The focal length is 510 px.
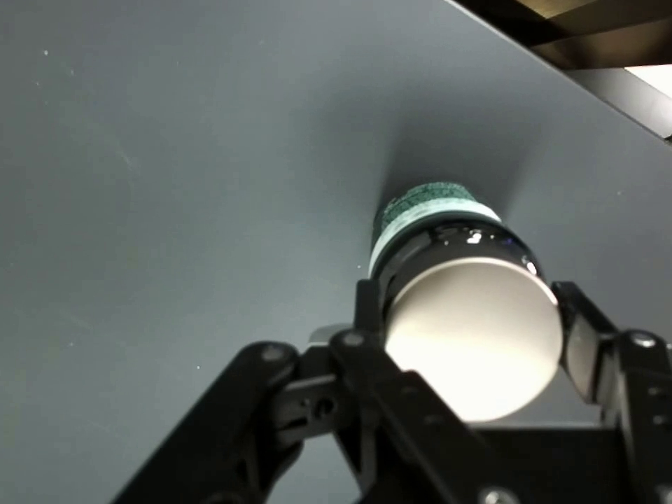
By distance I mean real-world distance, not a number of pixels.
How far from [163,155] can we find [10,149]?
0.076 m

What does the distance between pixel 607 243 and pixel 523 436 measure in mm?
201

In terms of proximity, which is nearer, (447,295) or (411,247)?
(447,295)

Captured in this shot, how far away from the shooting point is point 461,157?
9.87 inches

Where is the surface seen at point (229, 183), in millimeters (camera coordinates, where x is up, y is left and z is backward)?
(35, 53, -266)

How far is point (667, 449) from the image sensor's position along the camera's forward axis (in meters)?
0.076

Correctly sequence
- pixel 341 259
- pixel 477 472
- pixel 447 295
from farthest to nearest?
pixel 341 259 > pixel 447 295 > pixel 477 472

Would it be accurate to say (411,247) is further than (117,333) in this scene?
No

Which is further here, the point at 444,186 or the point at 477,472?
the point at 444,186

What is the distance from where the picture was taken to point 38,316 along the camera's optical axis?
300 mm

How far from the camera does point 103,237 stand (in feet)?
0.924

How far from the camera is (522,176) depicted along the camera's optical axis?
0.251 meters

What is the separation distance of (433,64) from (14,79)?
20.0 cm

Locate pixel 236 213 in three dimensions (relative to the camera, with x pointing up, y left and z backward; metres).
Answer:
(0.020, 0.051, -0.271)

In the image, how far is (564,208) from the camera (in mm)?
254

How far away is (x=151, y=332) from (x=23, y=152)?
11.2 cm

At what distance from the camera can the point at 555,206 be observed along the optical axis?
0.833 ft

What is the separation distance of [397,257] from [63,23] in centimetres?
19.7

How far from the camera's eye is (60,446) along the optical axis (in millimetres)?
327

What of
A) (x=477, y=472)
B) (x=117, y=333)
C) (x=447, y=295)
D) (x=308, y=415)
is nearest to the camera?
(x=477, y=472)

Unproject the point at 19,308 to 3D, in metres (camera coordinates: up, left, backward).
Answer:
(-0.031, 0.174, -0.300)

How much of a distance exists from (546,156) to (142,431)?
0.279 meters

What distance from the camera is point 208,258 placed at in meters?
0.280
